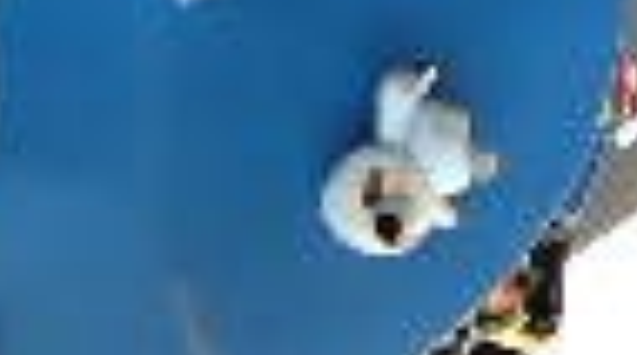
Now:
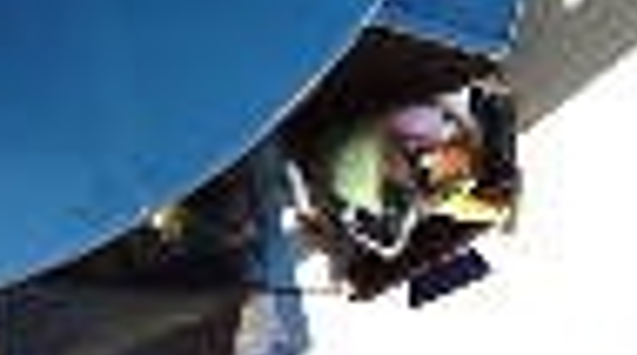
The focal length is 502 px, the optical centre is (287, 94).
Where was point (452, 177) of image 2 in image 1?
[508, 311]
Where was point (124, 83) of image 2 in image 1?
[380, 304]
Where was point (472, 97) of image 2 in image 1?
[536, 248]
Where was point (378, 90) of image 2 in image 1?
hidden
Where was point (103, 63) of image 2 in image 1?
[371, 291]
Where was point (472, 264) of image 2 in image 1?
out of view
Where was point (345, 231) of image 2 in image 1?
hidden
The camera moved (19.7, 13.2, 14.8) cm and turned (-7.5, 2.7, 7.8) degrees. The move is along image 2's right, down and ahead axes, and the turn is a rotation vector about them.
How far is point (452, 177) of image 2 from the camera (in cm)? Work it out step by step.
Match in image 1: (508, 311)
Lens distortion: too large to triangulate
Estimated depth ≈ 113.5 cm
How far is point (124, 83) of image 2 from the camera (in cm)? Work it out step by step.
Match in image 1: (380, 304)
Lens distortion: too large to triangulate
Estimated depth ≈ 32.7 cm
